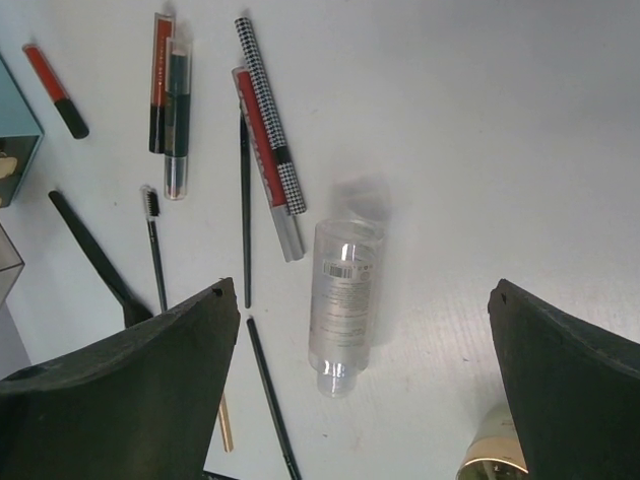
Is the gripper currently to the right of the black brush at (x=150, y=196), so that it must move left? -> Yes.
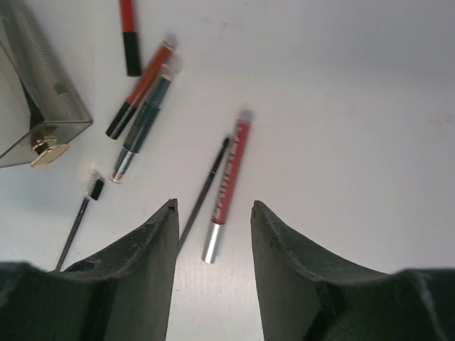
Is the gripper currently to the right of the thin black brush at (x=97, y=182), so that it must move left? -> Yes.
